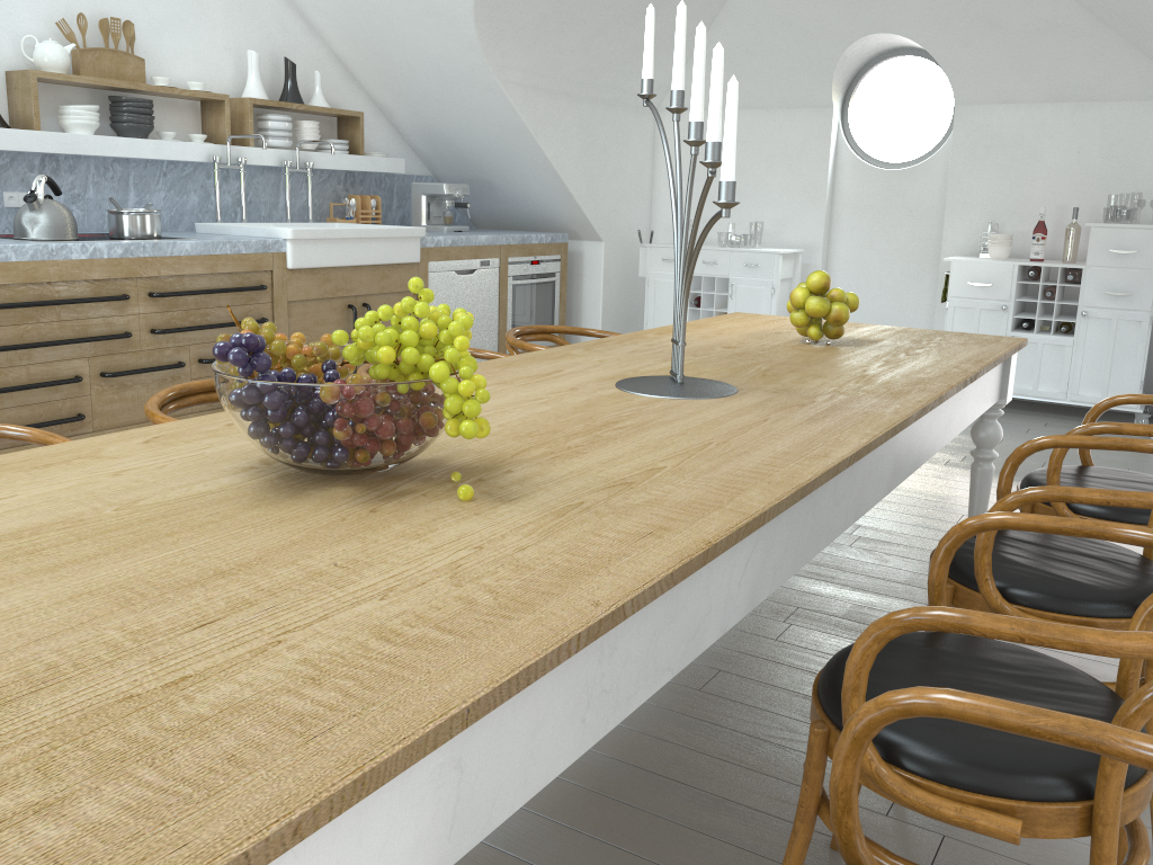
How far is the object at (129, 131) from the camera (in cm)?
501.8
